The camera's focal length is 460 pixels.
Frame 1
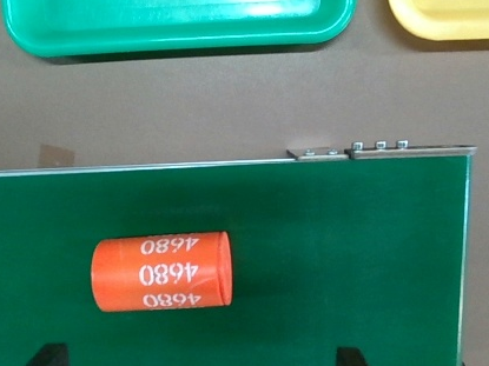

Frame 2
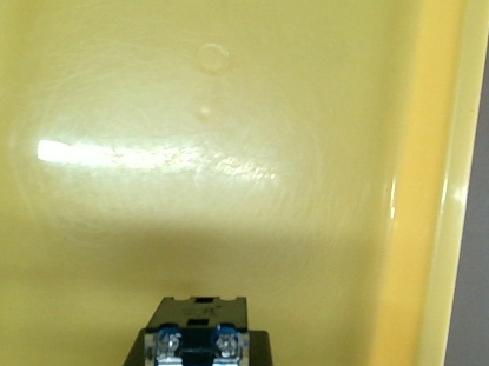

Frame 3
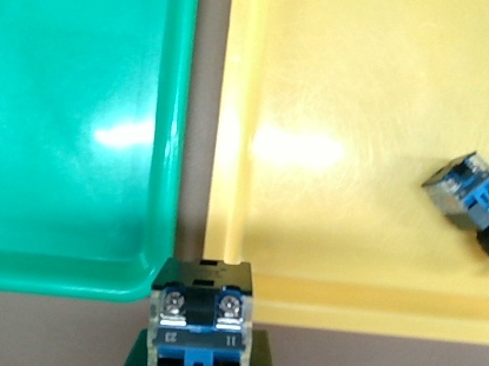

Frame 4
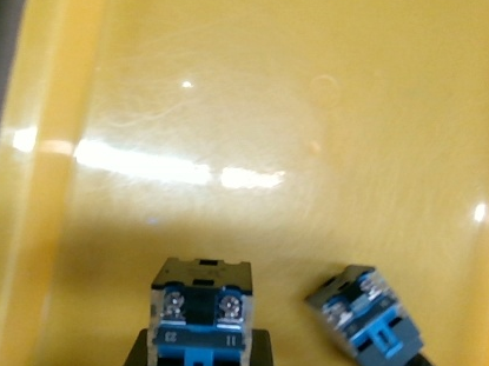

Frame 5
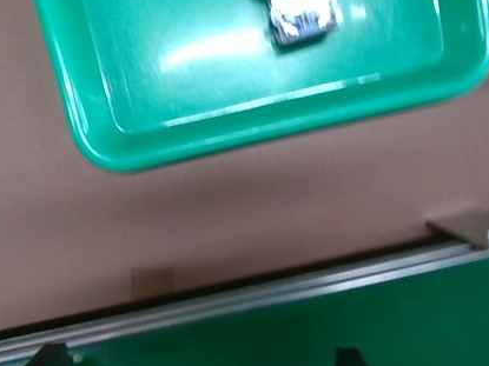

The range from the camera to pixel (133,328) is 0.238 m.
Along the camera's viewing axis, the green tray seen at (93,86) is 0.275 m out.
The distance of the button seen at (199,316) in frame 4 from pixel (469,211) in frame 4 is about 0.173 m.
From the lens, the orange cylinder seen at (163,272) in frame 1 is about 0.248 m away.
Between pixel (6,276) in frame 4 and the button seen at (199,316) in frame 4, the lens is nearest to the button seen at (199,316) in frame 4.
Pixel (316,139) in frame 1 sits 0.357 m from the camera.
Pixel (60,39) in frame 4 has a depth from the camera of 0.180 m.
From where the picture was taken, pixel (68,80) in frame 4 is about 0.190 m away.
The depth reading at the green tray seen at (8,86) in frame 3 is 0.292 m.
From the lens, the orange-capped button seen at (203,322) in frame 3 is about 0.126 m away.
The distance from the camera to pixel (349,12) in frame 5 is 0.281 m.
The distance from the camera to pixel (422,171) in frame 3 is 0.310 m.
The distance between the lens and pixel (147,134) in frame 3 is 0.297 m.
